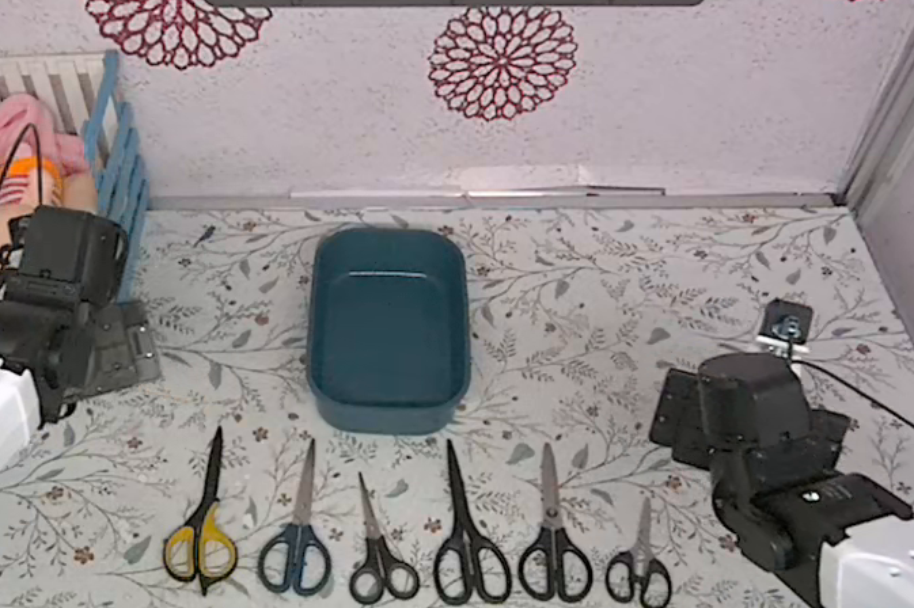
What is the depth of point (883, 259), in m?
1.232
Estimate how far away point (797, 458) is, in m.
0.667
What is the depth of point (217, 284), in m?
1.167
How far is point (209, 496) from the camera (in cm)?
98.5
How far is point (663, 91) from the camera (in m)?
1.188
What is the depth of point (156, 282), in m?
1.183
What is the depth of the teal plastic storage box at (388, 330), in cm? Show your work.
Actual span: about 17.6 cm
Edges: (307, 330), (469, 330)
Span in the image = 469 - 307 = 162 px
Focal length: about 1010 px
Depth = focal length * actual span / span in the image = 1010 * 17.6 / 162 = 109.7 cm
